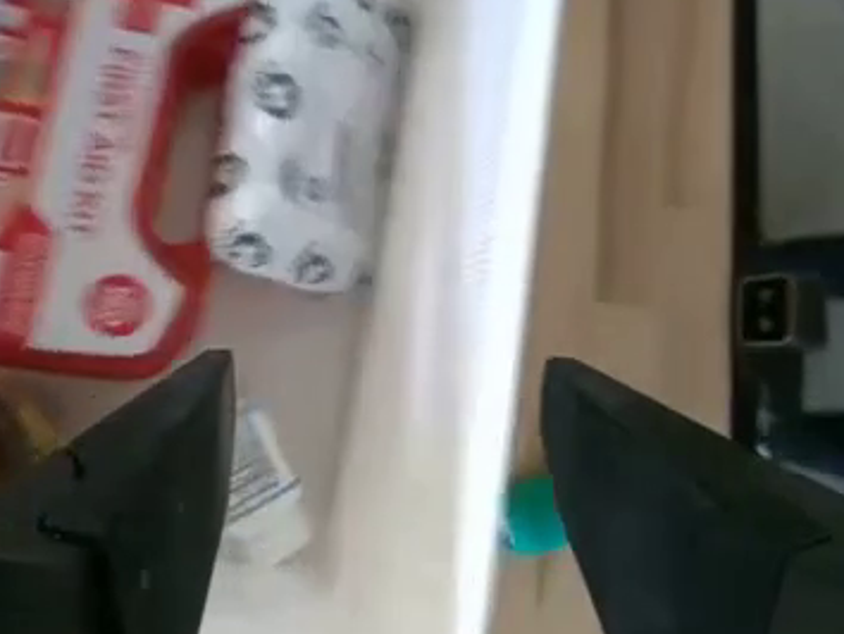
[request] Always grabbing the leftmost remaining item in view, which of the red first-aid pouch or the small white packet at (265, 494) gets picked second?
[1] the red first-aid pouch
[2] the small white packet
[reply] 2
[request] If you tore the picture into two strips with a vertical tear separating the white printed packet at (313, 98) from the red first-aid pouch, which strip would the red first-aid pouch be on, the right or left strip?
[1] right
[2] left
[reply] 2
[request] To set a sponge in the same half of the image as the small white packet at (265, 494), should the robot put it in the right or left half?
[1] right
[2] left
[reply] 2
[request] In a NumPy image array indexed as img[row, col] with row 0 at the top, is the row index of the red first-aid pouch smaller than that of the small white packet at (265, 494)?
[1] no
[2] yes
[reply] 2
